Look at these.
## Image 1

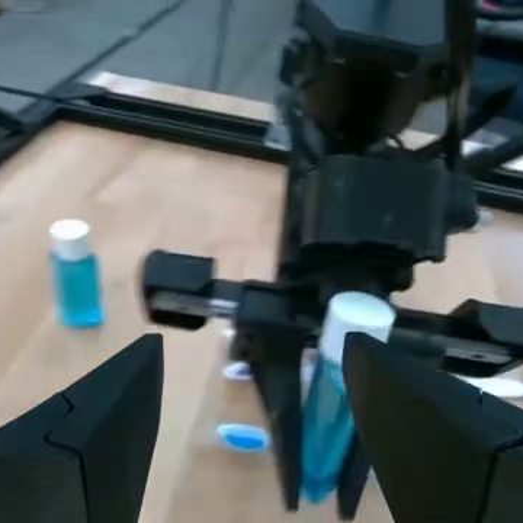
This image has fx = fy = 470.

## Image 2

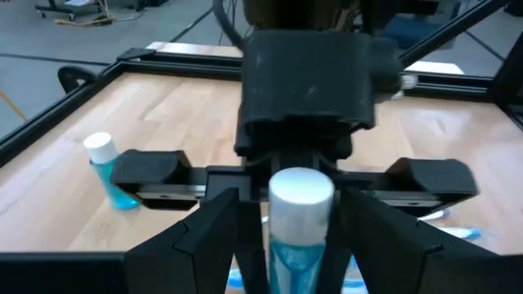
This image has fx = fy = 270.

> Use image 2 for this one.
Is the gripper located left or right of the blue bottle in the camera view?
right
